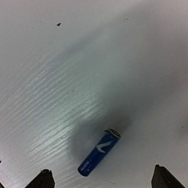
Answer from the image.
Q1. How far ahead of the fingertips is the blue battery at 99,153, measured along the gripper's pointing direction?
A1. 1.9 centimeters.

